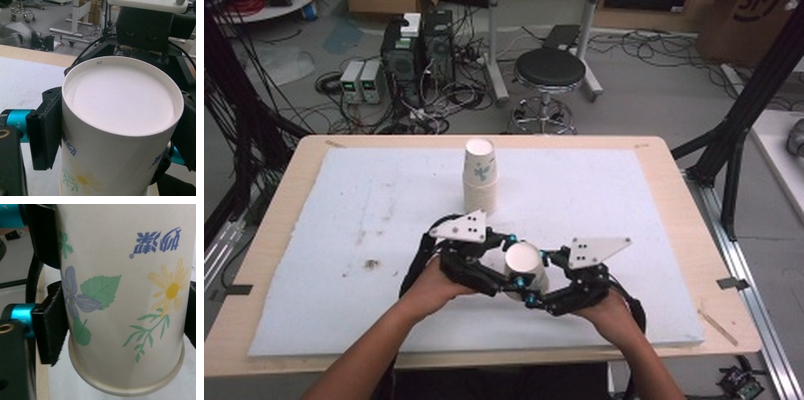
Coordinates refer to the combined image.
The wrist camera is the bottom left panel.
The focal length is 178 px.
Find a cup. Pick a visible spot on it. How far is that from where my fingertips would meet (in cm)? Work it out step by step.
Where the fingertips would meet: at (123, 312), depth ≈ 11.2 cm
Cup: at (126, 286), depth ≈ 6.6 cm
Ahead = object depth - fingertip depth = 6.6 - 11.2 = -4.6 cm
Right of the fingertips ≈ -0.3 cm
Down from the fingertips ≈ -1.2 cm
Total distance = sqrt(ahead^2 + right^2 + down^2) = sqrt((-4.6)^2 + (-0.3)^2 + (-1.2)^2) = 4.8 cm
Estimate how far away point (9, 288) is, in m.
1.358
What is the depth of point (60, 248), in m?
0.073
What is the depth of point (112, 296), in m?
0.069
